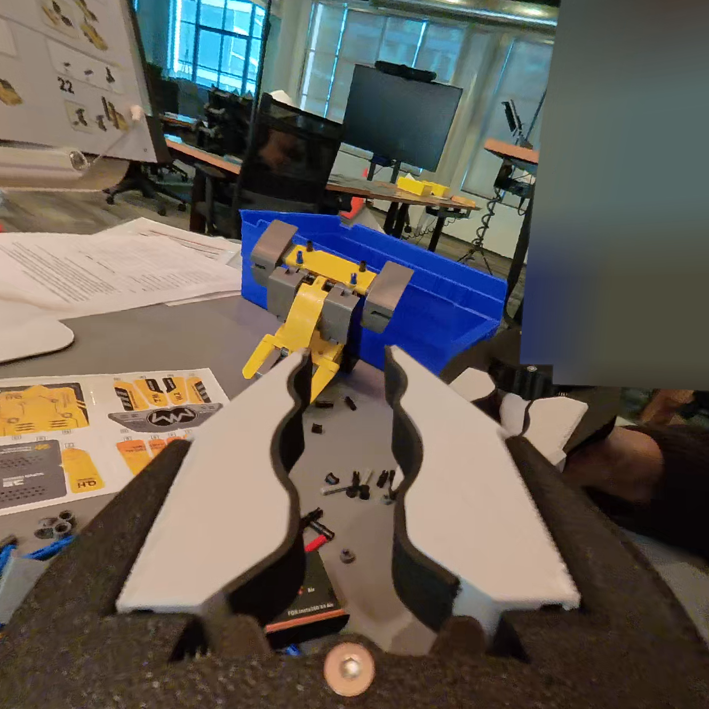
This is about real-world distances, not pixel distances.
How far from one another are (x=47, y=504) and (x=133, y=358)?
16.6 centimetres

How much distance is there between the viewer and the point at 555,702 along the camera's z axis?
0.045 metres

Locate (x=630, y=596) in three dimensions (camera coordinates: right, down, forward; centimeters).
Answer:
(4.1, 3.6, 6.1)

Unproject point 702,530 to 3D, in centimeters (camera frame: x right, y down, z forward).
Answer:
(26.6, 13.6, 32.0)

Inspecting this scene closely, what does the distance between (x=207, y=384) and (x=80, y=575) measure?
30.6 cm

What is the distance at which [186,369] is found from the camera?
1.216 feet

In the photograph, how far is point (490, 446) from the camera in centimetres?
9.1

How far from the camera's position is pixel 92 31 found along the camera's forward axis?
1.093ft

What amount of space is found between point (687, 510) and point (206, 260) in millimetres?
623

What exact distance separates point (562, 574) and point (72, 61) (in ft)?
1.340

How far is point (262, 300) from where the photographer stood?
536mm

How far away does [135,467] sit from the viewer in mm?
256

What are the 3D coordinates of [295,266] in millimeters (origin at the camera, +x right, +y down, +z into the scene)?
(-49, -68, 354)

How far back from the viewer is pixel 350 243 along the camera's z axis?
67.3 centimetres

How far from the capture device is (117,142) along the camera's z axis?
0.348 metres

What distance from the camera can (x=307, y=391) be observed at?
4.93 inches
